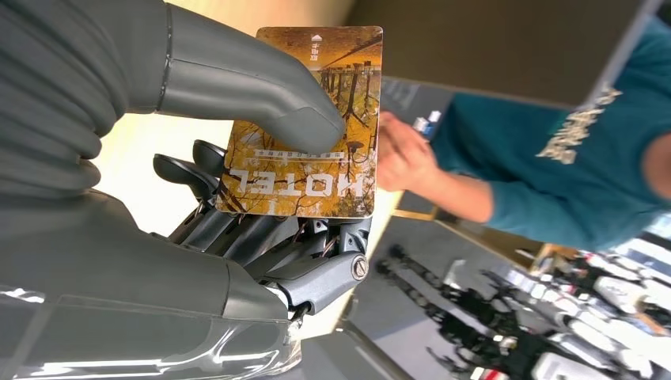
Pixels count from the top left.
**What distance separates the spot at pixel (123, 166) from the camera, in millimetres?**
261 mm

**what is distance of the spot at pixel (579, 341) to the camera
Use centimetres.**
177.0 cm

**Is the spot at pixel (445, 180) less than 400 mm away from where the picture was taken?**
no

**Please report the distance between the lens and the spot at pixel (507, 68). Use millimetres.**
177 mm

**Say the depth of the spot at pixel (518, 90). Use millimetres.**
173 mm

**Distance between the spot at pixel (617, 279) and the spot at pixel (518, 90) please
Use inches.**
167.9 in

